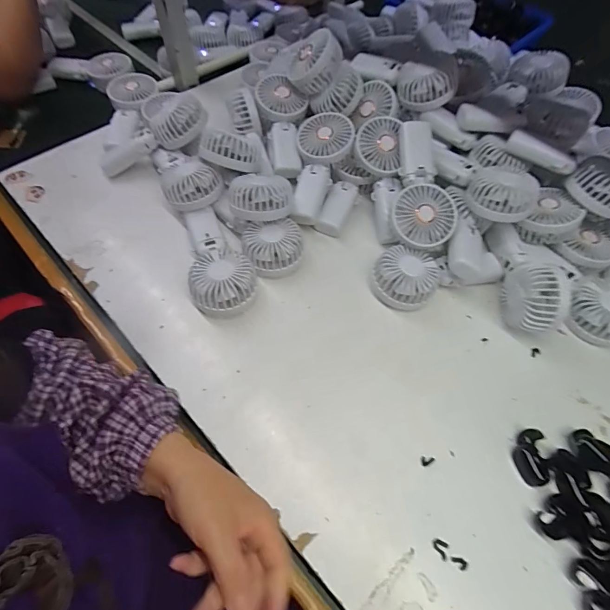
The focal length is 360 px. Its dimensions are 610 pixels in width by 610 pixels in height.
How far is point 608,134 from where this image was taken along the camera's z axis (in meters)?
0.672

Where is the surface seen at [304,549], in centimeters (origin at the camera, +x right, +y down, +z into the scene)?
(-0.1, 23.8, 35.1)

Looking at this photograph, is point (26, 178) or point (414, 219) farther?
point (26, 178)

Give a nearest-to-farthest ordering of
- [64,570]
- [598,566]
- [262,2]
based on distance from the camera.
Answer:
[64,570] < [598,566] < [262,2]

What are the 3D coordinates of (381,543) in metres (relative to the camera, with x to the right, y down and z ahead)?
(0.076, 0.237, 0.357)

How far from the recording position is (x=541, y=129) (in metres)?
0.534

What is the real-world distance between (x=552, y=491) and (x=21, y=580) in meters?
0.463

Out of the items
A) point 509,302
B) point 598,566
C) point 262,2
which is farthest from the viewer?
point 262,2

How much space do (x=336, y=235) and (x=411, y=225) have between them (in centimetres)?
11.3

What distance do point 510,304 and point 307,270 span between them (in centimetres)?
27.2

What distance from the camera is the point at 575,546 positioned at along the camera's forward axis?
0.359 m

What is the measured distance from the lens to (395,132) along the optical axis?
1.824ft

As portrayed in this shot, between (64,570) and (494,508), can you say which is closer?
(64,570)

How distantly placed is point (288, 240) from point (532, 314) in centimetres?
31.8

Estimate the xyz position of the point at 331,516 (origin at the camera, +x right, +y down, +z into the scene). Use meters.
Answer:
(0.027, 0.214, 0.366)

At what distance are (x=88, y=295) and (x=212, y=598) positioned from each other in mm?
391

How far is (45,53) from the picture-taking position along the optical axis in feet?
2.709

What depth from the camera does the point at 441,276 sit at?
496 mm

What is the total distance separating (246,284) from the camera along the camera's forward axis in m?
0.471

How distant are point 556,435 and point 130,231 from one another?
635 mm

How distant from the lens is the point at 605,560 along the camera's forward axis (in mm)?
353

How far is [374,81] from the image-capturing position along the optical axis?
1.927 feet

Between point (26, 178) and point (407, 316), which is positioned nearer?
point (407, 316)
